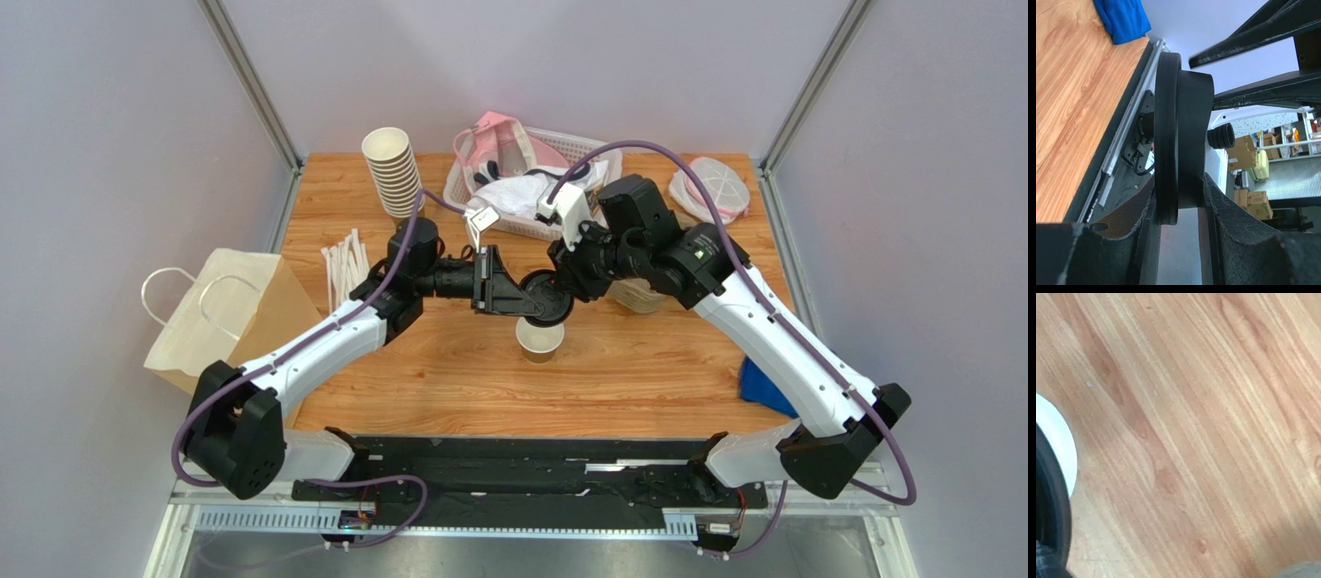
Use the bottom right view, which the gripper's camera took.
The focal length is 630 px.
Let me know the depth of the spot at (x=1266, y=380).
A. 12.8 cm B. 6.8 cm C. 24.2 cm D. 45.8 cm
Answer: D
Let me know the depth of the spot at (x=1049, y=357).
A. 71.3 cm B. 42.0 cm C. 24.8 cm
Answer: B
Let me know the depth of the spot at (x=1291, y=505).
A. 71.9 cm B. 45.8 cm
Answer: B
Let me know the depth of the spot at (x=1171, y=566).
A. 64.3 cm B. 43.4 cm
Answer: B
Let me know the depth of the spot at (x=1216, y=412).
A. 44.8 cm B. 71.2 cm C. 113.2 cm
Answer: A
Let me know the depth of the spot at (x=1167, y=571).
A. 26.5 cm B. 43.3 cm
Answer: B
